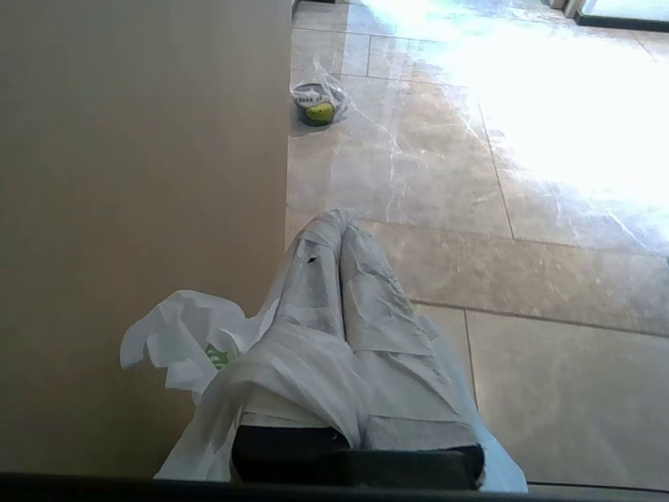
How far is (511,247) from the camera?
1173 mm

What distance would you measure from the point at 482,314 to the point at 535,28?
1.815m

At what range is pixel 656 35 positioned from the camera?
228.0 centimetres

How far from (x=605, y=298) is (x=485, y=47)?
4.503ft

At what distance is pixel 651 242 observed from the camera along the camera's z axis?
1240mm

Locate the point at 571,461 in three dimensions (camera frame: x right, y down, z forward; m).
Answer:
(0.407, 0.366, 0.813)

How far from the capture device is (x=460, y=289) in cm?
105.6

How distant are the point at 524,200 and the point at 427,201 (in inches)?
10.86

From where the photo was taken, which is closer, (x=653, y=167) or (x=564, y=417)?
(x=564, y=417)

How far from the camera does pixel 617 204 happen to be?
4.395ft

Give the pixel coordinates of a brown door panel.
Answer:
(54, 231)

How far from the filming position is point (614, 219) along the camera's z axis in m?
1.289

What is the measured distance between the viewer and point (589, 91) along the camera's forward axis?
71.52 inches

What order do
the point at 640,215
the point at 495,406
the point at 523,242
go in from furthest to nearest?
the point at 640,215
the point at 523,242
the point at 495,406

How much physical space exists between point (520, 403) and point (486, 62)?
4.967 feet

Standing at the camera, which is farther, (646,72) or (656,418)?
(646,72)

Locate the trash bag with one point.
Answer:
(194, 348)

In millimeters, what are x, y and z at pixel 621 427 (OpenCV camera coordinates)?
(520, 324, 868)

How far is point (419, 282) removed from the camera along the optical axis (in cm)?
105.9
